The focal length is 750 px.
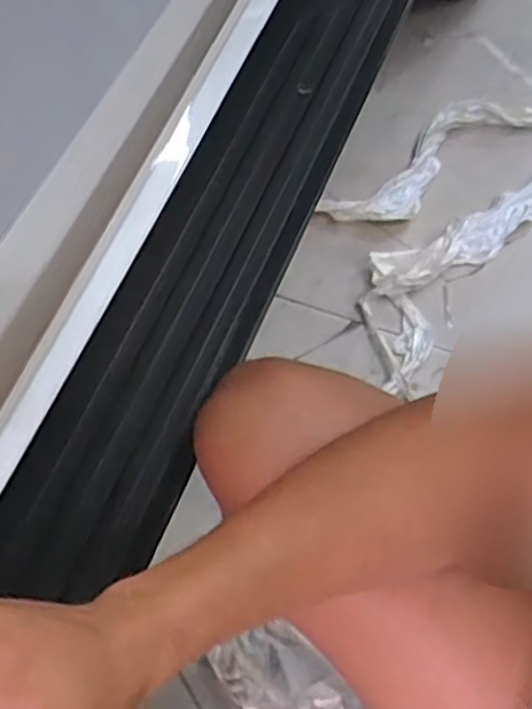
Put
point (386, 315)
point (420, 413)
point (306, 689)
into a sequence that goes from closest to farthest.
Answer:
point (420, 413)
point (306, 689)
point (386, 315)

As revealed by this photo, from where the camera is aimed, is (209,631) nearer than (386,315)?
Yes

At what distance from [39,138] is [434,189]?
2.234ft

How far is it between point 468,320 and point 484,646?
0.641 m

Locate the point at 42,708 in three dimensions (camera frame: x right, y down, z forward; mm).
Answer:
(-88, 139, 294)

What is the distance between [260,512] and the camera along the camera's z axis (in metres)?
0.398

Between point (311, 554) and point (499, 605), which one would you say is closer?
point (311, 554)

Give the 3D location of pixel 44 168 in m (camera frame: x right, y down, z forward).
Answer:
(-0.164, -0.138, 0.565)

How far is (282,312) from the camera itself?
1.058 metres

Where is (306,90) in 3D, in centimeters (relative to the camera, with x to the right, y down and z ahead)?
(3.8, -24.8, 71.5)

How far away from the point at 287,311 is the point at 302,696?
19.61 inches

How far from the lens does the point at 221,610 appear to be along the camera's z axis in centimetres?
36.3

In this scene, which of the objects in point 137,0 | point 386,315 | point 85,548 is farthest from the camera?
point 386,315

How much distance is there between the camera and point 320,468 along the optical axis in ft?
1.380

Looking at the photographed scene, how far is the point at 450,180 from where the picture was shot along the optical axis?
109.1 cm

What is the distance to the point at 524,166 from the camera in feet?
3.612

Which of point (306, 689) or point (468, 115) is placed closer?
point (306, 689)

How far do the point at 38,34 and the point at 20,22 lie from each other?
0.036ft

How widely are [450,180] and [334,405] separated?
0.710 metres

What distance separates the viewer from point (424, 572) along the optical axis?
42.7 cm

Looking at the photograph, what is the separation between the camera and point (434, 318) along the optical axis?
1.032 m

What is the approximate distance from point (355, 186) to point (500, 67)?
10.99 inches

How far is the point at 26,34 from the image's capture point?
0.458 metres
